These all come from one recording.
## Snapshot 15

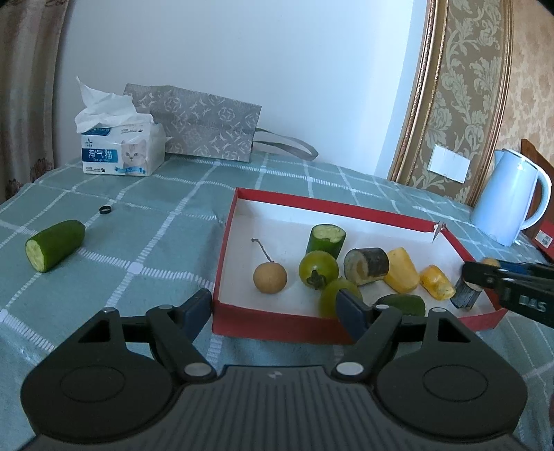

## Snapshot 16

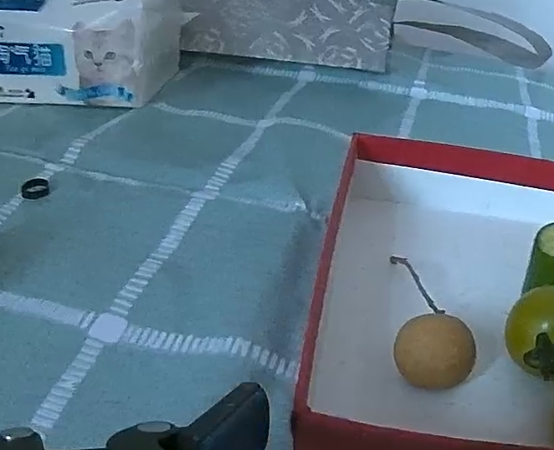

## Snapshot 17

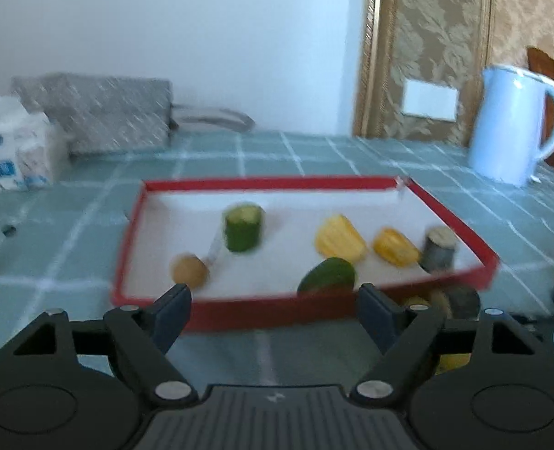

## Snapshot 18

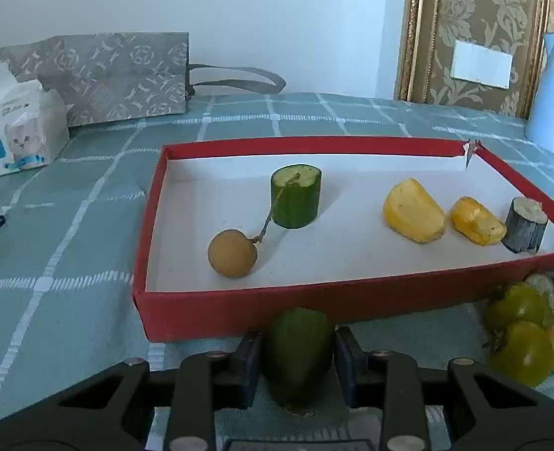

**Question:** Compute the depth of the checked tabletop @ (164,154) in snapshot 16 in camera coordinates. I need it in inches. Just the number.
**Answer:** 14.1

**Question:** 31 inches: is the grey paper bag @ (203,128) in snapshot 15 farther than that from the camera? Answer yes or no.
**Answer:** No

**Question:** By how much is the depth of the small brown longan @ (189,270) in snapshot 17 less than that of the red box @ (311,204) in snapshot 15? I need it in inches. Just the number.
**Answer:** 3.3

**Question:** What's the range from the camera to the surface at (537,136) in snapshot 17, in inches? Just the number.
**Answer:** 21.3

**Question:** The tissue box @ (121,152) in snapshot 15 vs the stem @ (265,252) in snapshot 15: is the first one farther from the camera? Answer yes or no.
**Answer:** Yes

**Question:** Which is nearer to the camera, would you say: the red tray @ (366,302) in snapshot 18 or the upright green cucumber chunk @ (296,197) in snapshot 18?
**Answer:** red tray

